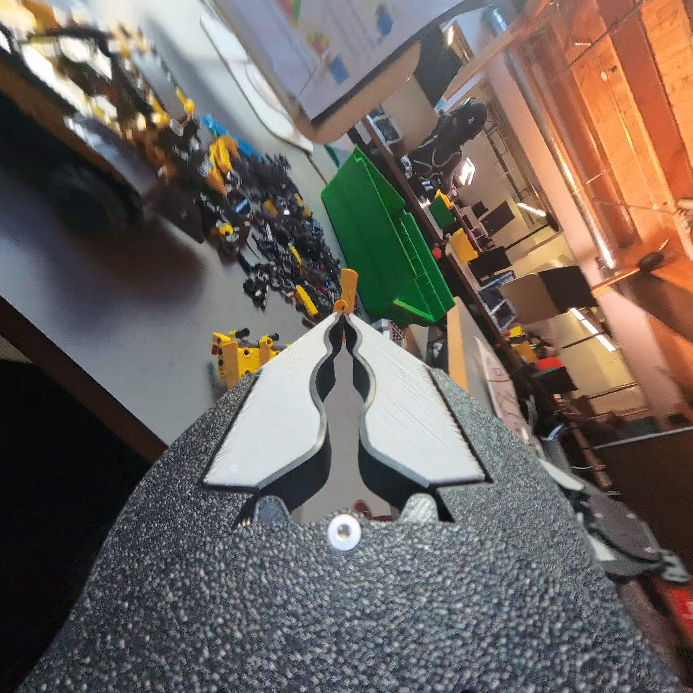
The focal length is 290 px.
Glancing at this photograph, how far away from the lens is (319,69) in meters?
0.447

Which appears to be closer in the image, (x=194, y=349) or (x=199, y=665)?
(x=199, y=665)

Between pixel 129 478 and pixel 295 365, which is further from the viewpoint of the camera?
pixel 129 478

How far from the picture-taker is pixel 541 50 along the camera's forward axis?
15.076 feet

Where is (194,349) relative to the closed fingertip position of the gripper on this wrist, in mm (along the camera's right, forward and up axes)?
(-111, 60, -16)

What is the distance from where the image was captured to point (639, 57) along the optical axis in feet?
12.038

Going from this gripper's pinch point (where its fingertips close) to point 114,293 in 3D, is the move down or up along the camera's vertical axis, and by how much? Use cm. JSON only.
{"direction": "up", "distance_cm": 2.0}

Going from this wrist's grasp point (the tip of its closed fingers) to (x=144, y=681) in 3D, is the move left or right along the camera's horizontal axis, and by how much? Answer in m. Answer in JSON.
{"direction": "left", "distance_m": 0.025}

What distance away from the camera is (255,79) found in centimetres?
53.6

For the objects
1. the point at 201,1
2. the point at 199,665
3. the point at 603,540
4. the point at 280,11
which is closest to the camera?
the point at 199,665

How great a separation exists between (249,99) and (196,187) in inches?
16.14

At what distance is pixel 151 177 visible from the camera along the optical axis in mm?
178

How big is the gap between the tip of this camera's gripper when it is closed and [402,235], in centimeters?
57.6

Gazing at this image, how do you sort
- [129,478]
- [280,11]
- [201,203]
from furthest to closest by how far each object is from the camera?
[280,11], [129,478], [201,203]

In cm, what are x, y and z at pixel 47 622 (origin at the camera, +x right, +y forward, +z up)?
(-19.7, 19.1, -18.2)

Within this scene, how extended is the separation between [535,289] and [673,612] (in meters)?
4.025

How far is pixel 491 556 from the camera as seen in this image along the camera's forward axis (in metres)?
0.049

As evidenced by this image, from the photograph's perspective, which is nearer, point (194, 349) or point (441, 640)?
point (441, 640)

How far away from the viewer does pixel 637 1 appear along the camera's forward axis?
342.9cm

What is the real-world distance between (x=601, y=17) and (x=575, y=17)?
44.1 cm

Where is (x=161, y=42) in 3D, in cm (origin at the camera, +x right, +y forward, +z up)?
(-23.2, 36.5, 38.1)

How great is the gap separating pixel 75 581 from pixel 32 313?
19.8 cm

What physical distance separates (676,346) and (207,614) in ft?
24.255

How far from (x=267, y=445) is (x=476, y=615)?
0.166ft

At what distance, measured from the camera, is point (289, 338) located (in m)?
0.301

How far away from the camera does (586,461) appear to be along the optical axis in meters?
2.382

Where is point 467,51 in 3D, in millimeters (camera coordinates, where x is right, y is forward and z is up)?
(2063, 4938, 5018)
